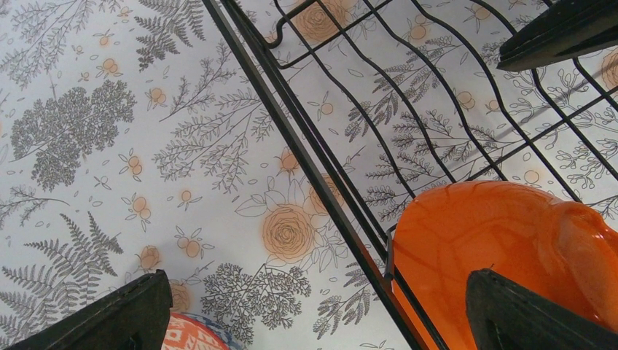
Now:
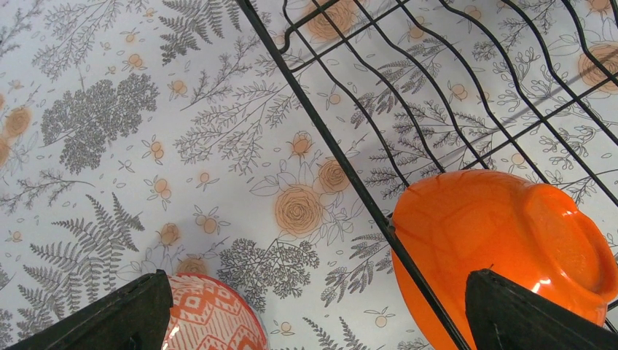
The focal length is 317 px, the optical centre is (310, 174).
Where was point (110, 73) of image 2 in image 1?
[83, 80]
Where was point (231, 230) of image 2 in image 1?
[215, 253]
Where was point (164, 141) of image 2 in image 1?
[142, 155]
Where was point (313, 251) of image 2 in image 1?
[304, 278]
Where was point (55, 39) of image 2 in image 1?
[24, 41]
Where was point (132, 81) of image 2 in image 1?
[107, 88]
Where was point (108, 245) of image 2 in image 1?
[85, 269]
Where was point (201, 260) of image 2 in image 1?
[184, 286]
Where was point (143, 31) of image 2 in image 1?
[118, 33]
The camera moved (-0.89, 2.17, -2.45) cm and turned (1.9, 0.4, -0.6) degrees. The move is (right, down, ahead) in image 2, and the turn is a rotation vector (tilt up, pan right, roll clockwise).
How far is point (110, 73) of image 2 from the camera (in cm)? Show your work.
Match in image 1: (83, 80)
Lens distortion: small
Corrected for the turn = (83, 80) rotated by (-1.9, -0.4, 0.6) degrees = (83, 89)
Parallax in x = 83 - 110 = -27 px
Pixels from centre = 83 - 310 = -227 px
Depth = (focal length · move right - pixels from centre · move ahead) / parallax = (317 · (-0.89) - (-227) · (-2.45)) / (-27) = (-282.13 - 556.15) / (-27) = -838.28 / (-27) = 31.0 cm
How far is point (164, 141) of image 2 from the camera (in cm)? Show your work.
Match in image 1: (142, 155)
Lens distortion: small
Corrected for the turn = (142, 155) rotated by (-1.9, -0.4, 0.6) degrees = (140, 164)
Parallax in x = 140 - 164 = -24 px
Pixels from centre = 140 - 310 = -170 px
Depth = (focal length · move right - pixels from centre · move ahead) / parallax = (317 · (-0.89) - (-170) · (-2.45)) / (-24) = (-282.13 - 416.5) / (-24) = -698.63 / (-24) = 29.1 cm
